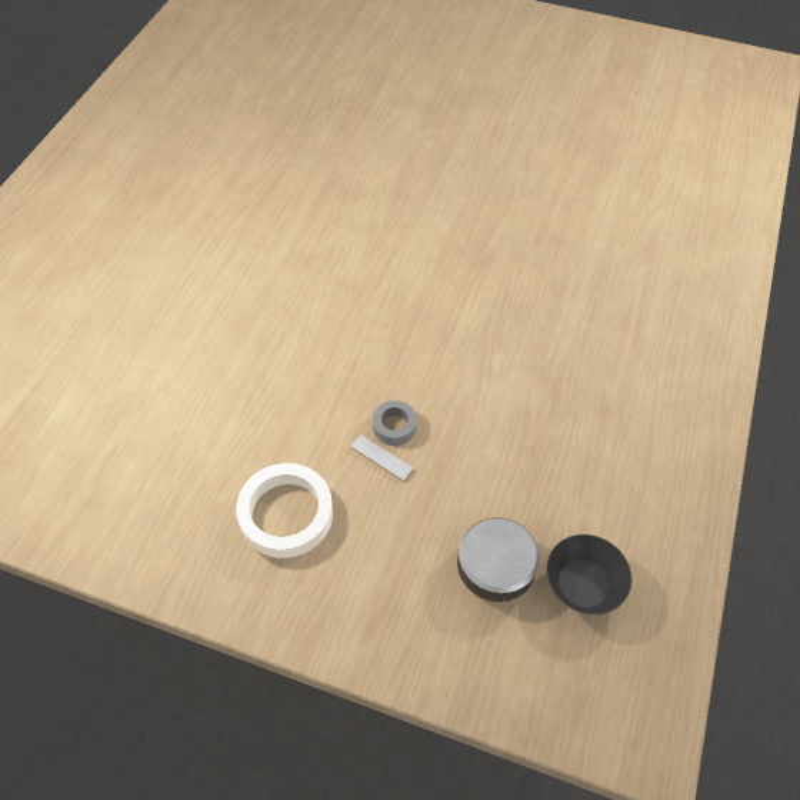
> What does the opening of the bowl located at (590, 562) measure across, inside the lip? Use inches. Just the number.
3
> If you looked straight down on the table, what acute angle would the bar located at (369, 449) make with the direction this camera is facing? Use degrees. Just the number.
55
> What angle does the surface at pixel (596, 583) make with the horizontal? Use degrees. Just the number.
0
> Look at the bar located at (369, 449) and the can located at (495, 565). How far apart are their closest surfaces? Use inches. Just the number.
4
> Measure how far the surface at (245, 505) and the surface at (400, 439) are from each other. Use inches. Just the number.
8
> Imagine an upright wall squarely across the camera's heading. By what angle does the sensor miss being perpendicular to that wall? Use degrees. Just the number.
34
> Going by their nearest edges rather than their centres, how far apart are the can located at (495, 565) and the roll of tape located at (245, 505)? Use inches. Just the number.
6
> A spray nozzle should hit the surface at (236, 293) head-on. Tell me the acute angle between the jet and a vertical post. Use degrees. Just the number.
0
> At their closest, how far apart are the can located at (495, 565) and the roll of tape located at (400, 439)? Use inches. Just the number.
5
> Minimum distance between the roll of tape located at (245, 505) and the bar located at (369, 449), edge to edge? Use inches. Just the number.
2
